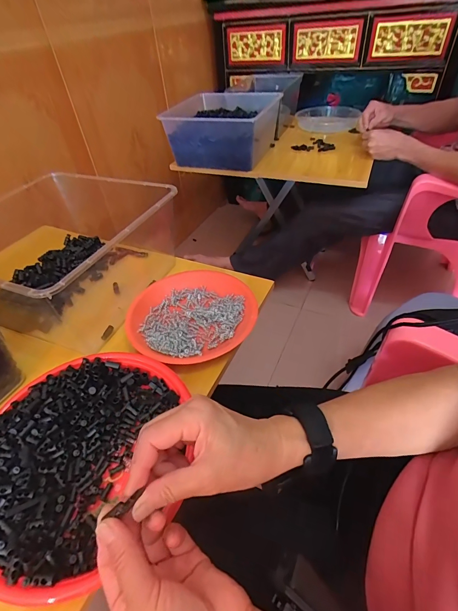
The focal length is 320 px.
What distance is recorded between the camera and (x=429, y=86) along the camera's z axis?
1282 mm

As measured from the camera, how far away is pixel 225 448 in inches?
9.43

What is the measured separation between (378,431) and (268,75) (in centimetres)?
144.6

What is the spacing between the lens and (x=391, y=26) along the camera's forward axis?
120.7 centimetres

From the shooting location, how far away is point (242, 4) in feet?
4.440

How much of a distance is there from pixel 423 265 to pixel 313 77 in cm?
95.0

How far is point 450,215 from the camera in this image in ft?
2.929

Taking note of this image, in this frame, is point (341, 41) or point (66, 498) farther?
point (341, 41)

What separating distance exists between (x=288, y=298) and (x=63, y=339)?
2.976 feet

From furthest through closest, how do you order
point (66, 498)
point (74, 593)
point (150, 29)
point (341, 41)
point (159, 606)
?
point (341, 41) → point (150, 29) → point (66, 498) → point (74, 593) → point (159, 606)

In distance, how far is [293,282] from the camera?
1.303m

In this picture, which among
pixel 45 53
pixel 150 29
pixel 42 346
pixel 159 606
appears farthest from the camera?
pixel 150 29

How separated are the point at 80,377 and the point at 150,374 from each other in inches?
3.44

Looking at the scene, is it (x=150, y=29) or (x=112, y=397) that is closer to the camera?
(x=112, y=397)

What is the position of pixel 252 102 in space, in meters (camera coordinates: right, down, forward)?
(0.079, -0.685, 1.068)

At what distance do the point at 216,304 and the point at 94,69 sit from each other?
3.041 feet

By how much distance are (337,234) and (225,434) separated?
0.915m

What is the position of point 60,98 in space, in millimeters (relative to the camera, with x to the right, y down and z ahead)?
(-459, -564, 860)

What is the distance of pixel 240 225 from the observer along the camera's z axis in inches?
70.22

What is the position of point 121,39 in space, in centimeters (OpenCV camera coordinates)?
(-33.1, -81.6, 97.0)

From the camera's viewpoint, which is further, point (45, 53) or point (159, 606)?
point (45, 53)

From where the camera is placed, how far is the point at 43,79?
31.43 inches

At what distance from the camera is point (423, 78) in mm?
1266
